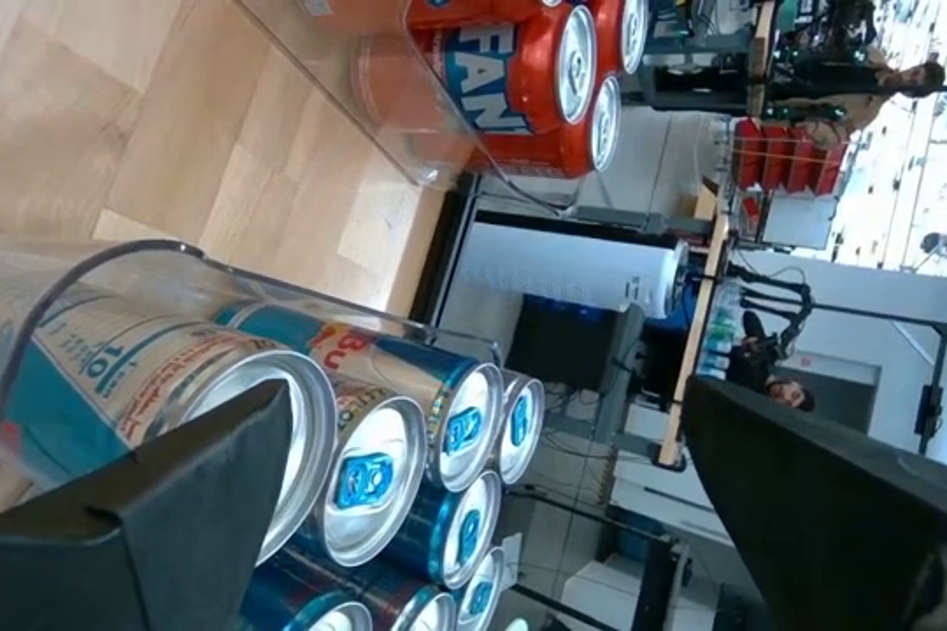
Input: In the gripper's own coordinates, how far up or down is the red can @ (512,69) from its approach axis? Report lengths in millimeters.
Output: up: 70 mm
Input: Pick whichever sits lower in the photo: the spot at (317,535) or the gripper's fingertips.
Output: the spot at (317,535)
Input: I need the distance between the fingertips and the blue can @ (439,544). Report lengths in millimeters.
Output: 141 mm
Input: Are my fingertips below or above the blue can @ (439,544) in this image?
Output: above
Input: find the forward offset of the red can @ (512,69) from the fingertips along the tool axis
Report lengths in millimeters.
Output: 212 mm
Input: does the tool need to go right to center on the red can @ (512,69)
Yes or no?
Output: yes
